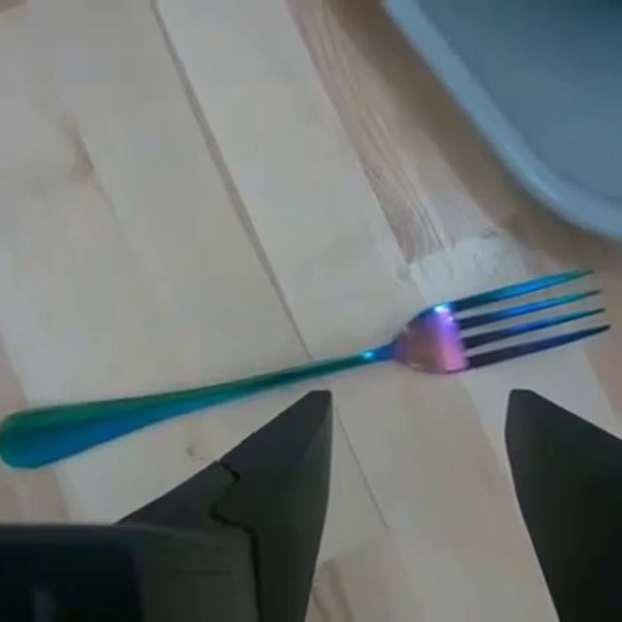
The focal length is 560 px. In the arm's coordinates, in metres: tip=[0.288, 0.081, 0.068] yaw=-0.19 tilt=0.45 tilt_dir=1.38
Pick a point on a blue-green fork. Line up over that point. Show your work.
Blue-green fork: at (313, 374)
Spot straight below the gripper: (395, 392)
Error right in the image ≈ -0.028 m
Error up in the image ≈ 0.007 m
Image right, in the arm's axes = (cos(yaw), sin(yaw)) = (cos(-0.19), sin(-0.19)) = (0.982, -0.189)
Image up, in the arm's axes = (-sin(yaw), cos(yaw)) = (0.189, 0.982)
Move = error right * image right + error up * image up = -0.028 * (0.982, -0.189) + 0.007 * (0.189, 0.982) = (-0.026, 0.012) m
Target = tip + move = (0.288, 0.081) + (-0.026, 0.012) = (0.262, 0.093) m
Length of the move = sqrt((-0.026)^2 + 0.012^2) = 0.029 m
Lined up before the move (within 0.02 m)? 0.029 >= 0.02, so no
